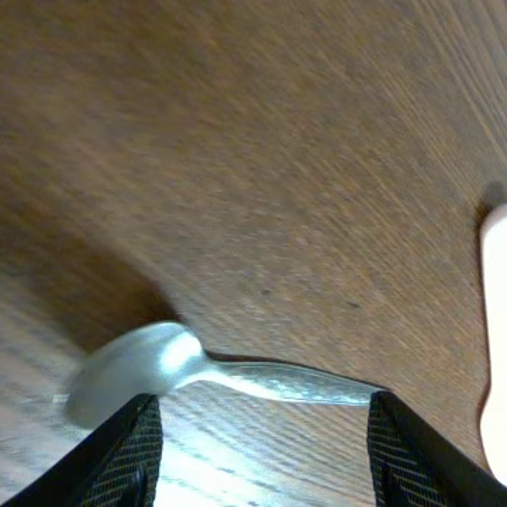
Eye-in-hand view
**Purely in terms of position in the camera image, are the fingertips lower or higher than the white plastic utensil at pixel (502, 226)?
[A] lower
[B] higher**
A

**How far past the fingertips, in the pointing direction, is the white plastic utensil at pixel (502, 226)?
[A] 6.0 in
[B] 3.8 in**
B

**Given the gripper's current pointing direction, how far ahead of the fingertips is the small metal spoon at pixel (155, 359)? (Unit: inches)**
0.9 in

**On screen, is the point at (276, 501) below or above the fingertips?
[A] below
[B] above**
A

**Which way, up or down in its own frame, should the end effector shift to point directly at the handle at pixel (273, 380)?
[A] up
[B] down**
B

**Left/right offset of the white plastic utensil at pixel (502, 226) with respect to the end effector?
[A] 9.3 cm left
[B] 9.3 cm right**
B

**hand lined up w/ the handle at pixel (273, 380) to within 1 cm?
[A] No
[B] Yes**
A

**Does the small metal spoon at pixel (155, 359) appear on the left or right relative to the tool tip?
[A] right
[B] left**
B

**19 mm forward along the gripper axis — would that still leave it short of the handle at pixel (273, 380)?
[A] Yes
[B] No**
A

